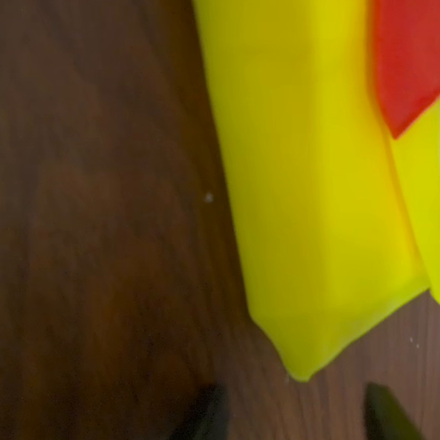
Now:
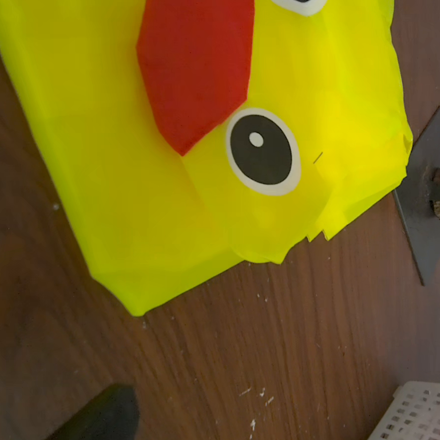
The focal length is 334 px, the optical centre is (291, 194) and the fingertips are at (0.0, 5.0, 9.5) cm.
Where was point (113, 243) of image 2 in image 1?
[287, 268]
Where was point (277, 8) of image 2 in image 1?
out of view
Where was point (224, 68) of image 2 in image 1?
out of view
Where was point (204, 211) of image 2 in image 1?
[405, 227]
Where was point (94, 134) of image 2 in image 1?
[290, 90]
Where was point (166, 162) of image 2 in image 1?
[373, 146]
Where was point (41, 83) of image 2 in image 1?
out of view
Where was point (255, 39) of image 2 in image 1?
out of view
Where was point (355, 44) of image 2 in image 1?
out of view
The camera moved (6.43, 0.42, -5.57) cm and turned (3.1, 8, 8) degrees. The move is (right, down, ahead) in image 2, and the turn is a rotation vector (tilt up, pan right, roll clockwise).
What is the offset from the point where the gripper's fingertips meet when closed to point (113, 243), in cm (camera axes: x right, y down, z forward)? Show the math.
Same point in image 1: (287, 268)
Lens distortion: small
With the camera's turn undone = (287, 268) rotated by (-3.1, -8, -8) degrees = (252, 291)
Shift in x = 252 - 113 = 139 px
Pixels from centre = 252 - 291 = -39 px
Depth = (focal length · move right - pixels from centre · move ahead) / shift = (334 · 6.43 - (-39) · (-5.57)) / 139 = (2147.62 - 217.23) / 139 = 1930.39 / 139 = 13.9 cm
Right of the camera = (x - centre x) · depth / focal length = (113 - 291) · 13.9 / 334 = -7.4 cm
Down from the camera = (y - centre y) · depth / focal length = (243 - 194) · 13.9 / 334 = 2.0 cm
From the fingertips = (right, down, depth) - fingertips = (-7.4, 2.0, 13.9) - (0.0, 5.0, 9.5) = (-7.4, -3.0, 4.4) cm
Between the fingers? no
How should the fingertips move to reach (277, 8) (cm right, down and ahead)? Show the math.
Same point in image 1: out of view, so can't triangulate
Estimated depth ≈ 19.1 cm
Right of the camera ≈ -0.8 cm
Down from the camera ≈ -10.0 cm
From the fingertips = (right, down, depth) - fingertips = (-0.8, -10.0, 19.1) - (0.0, 5.0, 9.5) = (-0.8, -15.0, 9.6) cm
Between the fingers? no
